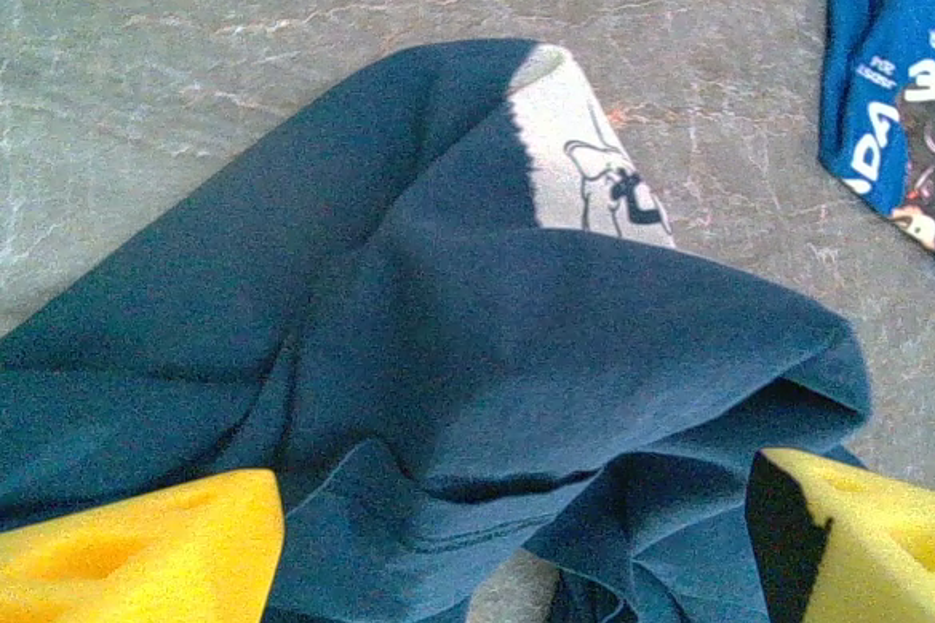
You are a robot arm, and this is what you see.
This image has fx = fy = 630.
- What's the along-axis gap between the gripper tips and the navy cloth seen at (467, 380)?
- 6.8 cm
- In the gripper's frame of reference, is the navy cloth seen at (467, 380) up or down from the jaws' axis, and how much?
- Down: 3.3 cm
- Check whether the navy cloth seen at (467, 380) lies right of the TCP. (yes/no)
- No
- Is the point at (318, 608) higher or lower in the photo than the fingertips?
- Lower
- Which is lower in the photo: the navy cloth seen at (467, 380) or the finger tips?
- The finger tips
